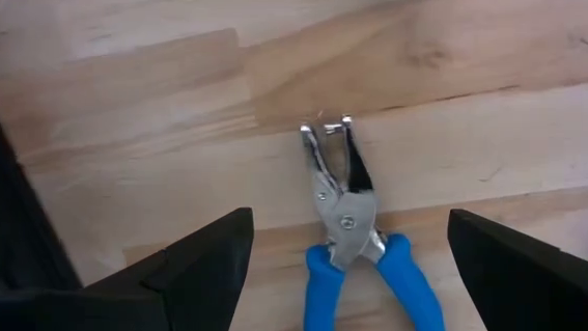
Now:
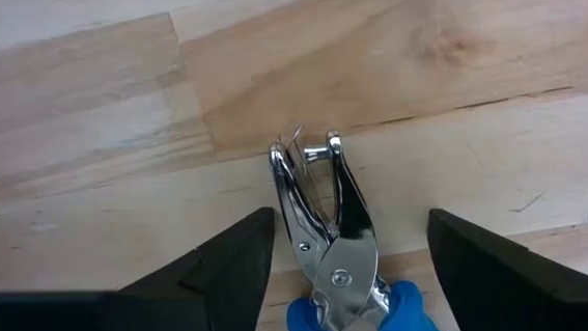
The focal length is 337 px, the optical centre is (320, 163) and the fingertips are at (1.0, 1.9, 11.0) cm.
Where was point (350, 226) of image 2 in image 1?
[358, 182]
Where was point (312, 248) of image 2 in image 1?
[328, 198]
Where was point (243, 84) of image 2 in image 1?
[282, 79]
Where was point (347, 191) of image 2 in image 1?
[357, 157]
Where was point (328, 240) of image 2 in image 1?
[339, 193]
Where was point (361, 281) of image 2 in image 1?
[363, 226]
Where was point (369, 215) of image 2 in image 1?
[370, 177]
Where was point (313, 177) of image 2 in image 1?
[330, 147]
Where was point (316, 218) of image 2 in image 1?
[332, 177]
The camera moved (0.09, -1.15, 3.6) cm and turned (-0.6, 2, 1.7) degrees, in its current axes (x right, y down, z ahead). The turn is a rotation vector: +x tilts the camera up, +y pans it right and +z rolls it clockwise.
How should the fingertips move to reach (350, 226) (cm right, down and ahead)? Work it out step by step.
Match in image 1: (358, 182)
Lens distortion: small
Without the rotation = (358, 182) rotated by (0.6, -2, -1.7) degrees = (347, 177)
Disparity in y = 177 - 226 = -49 px
Pixels from centre = 177 - 163 = 14 px
Depth = (focal length · move down - pixels from centre · move ahead) / disparity = (337 · (-1.15) - 14 · 3.6) / (-49) = (-387.55 - 50.4) / (-49) = -437.95 / (-49) = 8.9 cm
Right of the camera = (x - centre x) · depth / focal length = (350 - 320) · 8.9 / 337 = 0.8 cm
Down from the camera = (y - centre y) · depth / focal length = (226 - 163) · 8.9 / 337 = 1.7 cm
From the fingertips = (right, down, depth) - fingertips = (0.8, 1.7, 8.9) - (1.0, 1.9, 11.0) = (-0.2, -0.2, -2.1) cm
Between the fingers? yes
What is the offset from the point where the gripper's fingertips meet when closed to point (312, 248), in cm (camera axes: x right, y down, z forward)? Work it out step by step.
Match in image 1: (328, 198)
Lens distortion: small
Without the rotation = (328, 198) rotated by (0.6, -2, -1.7) degrees = (317, 194)
Disparity in y = 194 - 248 = -54 px
Pixels from centre = 194 - 163 = 31 px
Depth = (focal length · move down - pixels from centre · move ahead) / disparity = (337 · (-1.15) - 31 · 3.6) / (-54) = (-387.55 - 111.6) / (-54) = -499.15 / (-54) = 9.2 cm
Right of the camera = (x - centre x) · depth / focal length = (312 - 320) · 9.2 / 337 = -0.2 cm
Down from the camera = (y - centre y) · depth / focal length = (248 - 163) · 9.2 / 337 = 2.3 cm
From the fingertips = (right, down, depth) - fingertips = (-0.2, 2.3, 9.2) - (1.0, 1.9, 11.0) = (-1.2, 0.4, -1.8) cm
Between the fingers? yes
